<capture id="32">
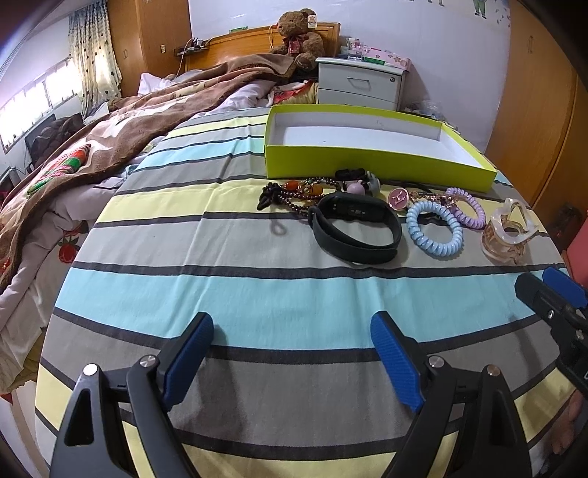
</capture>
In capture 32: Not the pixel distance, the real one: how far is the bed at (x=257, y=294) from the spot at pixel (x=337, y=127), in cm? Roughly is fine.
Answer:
Best guess: 27 centimetres.
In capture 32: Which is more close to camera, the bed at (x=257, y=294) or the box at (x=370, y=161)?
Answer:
Should be the bed.
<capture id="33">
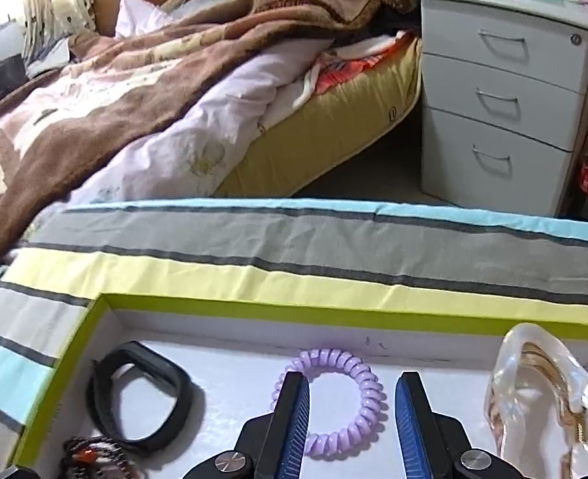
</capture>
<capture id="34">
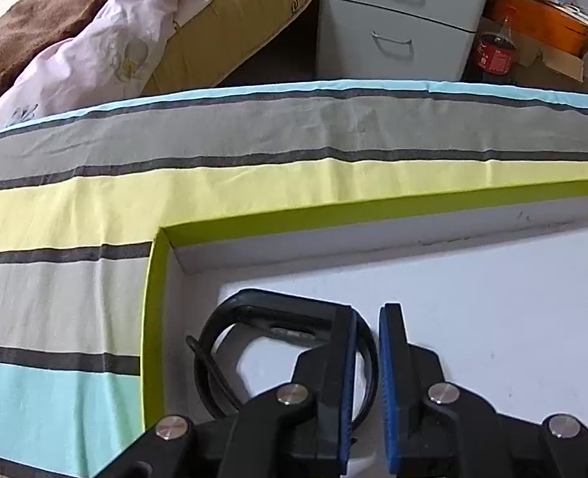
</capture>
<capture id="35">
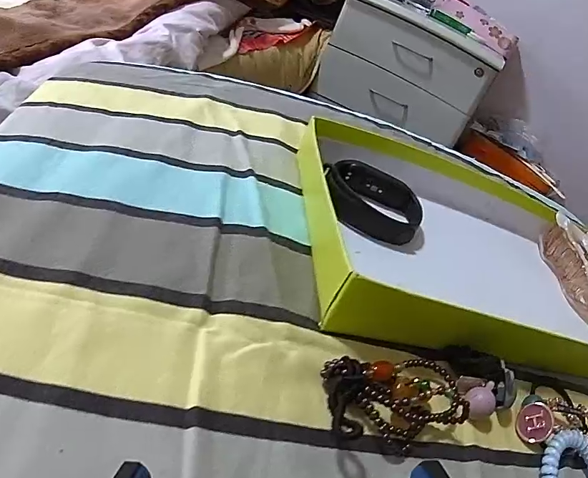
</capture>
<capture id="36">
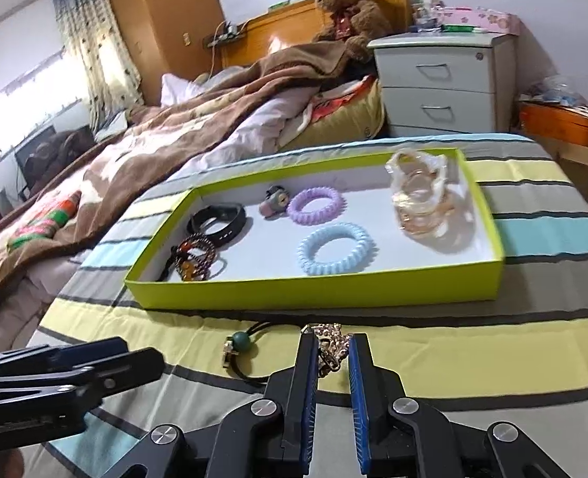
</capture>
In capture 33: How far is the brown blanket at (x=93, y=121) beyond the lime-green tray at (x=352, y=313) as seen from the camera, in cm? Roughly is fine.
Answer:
54 centimetres.
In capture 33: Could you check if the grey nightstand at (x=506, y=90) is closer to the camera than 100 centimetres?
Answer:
yes
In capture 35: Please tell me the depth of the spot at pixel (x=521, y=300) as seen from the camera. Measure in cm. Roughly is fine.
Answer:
About 27 centimetres.
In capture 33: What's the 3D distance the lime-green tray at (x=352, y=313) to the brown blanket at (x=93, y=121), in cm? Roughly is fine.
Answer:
Approximately 75 centimetres.
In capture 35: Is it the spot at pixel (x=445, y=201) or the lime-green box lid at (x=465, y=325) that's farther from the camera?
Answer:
My answer is the spot at pixel (x=445, y=201).
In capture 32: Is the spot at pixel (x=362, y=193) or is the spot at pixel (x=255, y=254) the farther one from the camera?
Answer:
The spot at pixel (x=362, y=193) is deeper.
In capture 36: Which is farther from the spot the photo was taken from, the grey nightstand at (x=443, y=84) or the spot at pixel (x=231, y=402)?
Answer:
The grey nightstand at (x=443, y=84) lies farther out.
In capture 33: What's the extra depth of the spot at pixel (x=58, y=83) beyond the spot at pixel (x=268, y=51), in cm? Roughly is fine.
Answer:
The gap is 58 centimetres.
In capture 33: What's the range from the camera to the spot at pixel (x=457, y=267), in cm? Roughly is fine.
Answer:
Approximately 22 centimetres.
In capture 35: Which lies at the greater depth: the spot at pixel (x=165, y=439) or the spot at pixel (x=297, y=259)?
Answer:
Looks like the spot at pixel (x=297, y=259).
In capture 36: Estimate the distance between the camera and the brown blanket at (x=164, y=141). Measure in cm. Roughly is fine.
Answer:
It's roughly 106 centimetres from the lens.
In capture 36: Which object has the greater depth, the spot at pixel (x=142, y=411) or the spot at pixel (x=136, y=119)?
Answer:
the spot at pixel (x=136, y=119)
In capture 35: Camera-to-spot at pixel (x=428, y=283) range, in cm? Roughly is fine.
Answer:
Roughly 24 centimetres from the viewpoint.
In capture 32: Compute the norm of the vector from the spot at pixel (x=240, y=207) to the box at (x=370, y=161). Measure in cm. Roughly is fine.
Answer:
Close to 12 centimetres.
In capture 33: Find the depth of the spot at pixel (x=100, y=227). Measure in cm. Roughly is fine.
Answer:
Approximately 33 centimetres.
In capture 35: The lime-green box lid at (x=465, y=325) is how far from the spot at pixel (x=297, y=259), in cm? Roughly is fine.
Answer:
About 9 centimetres apart.
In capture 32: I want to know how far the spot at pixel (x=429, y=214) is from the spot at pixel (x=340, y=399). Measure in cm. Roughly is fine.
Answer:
Roughly 16 centimetres.
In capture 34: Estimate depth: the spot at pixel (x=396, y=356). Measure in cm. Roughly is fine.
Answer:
Somewhere near 9 centimetres.
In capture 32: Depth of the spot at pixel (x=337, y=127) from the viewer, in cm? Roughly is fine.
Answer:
It's roughly 28 centimetres from the lens.
